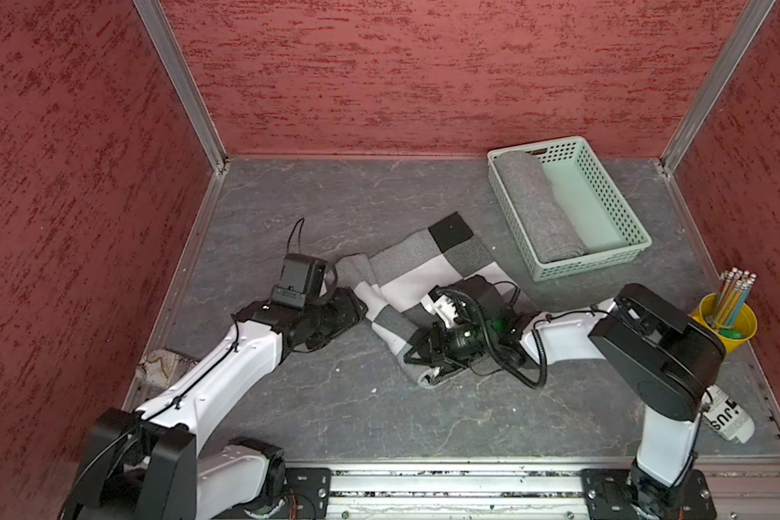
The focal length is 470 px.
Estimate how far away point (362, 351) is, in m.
0.911
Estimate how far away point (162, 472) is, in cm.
40.8
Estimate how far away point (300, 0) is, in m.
0.930
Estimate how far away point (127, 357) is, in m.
0.893
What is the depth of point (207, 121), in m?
1.167
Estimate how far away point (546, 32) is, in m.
0.980
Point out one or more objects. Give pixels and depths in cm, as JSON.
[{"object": "grey knitted scarf", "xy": [525, 176], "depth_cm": 108.8}]
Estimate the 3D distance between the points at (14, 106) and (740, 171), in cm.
129.0
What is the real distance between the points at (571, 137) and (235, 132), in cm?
85.7
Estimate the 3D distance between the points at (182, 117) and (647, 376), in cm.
107.6
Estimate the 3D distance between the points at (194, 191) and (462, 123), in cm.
68.4
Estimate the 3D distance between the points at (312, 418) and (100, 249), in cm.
47.1
